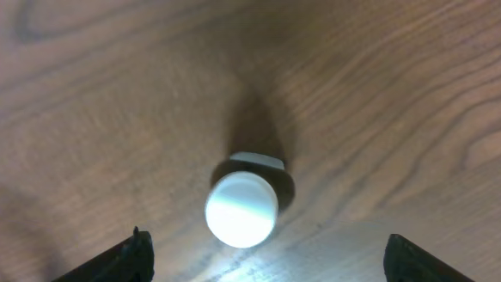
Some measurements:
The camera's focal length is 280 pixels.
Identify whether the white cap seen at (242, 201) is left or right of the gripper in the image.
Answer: left
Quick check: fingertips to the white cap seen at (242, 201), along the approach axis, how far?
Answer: ~2.9 centimetres
